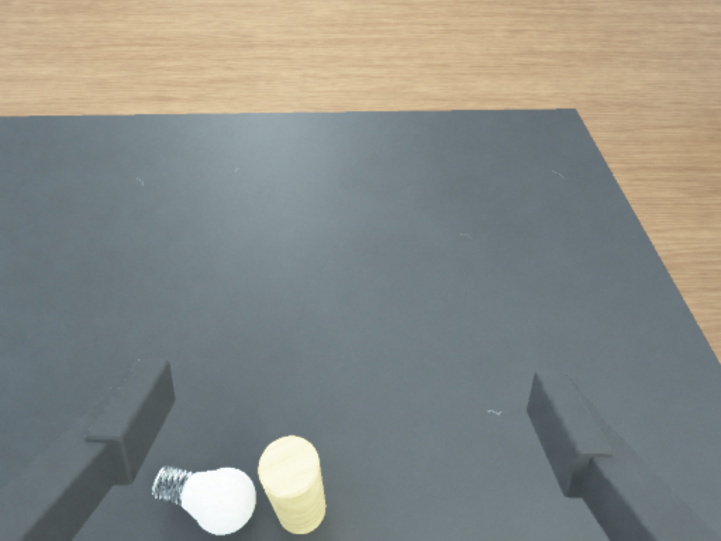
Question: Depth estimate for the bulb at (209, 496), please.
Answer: About 23.9 cm.

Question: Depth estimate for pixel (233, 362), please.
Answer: About 31.8 cm.

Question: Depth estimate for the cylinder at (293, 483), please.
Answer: About 20.4 cm.

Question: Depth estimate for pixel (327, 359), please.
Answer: About 32.1 cm.

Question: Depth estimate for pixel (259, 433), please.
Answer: About 28.9 cm.

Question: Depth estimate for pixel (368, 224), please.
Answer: About 39.9 cm.

